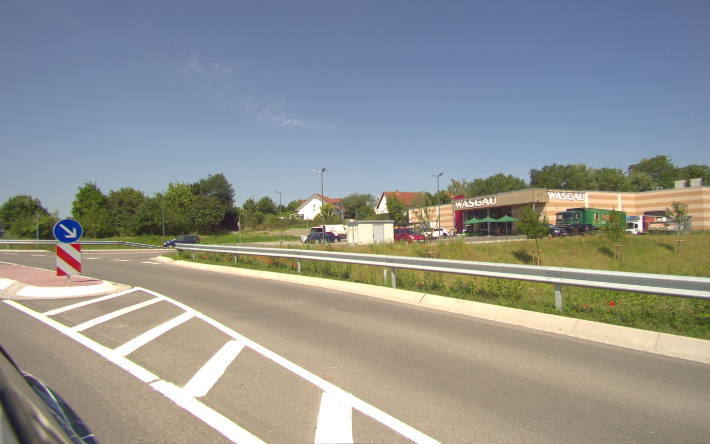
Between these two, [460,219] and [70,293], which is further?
[460,219]

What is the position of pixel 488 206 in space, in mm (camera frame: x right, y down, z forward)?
(22631, -2284, 60152)

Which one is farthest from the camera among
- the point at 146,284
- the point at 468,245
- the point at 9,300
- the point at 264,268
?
the point at 468,245

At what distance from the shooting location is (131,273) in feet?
43.6

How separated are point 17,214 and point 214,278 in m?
75.9

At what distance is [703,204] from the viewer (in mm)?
53473

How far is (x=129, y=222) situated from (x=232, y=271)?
6501cm

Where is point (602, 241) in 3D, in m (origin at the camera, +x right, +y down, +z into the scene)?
(24.85, 1.95, 36.29)

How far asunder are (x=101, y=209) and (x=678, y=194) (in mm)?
94013

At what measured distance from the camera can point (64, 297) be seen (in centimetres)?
812

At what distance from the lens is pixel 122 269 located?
1478cm

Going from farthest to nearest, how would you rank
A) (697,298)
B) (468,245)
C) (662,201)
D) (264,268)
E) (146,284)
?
(662,201)
(468,245)
(264,268)
(146,284)
(697,298)

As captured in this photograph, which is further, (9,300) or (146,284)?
(146,284)

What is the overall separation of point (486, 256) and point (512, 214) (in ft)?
111

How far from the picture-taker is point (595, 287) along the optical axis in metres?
6.10

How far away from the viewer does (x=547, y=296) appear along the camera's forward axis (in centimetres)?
2327

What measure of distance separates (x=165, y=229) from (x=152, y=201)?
5771 mm

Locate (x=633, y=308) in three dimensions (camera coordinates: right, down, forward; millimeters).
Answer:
(14962, 4499, 19448)

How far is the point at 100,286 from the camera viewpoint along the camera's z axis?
9.11 meters

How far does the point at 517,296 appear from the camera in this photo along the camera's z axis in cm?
2275

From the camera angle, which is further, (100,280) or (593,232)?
(593,232)

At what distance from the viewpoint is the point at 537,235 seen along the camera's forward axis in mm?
28067

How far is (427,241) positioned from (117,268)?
2167 cm
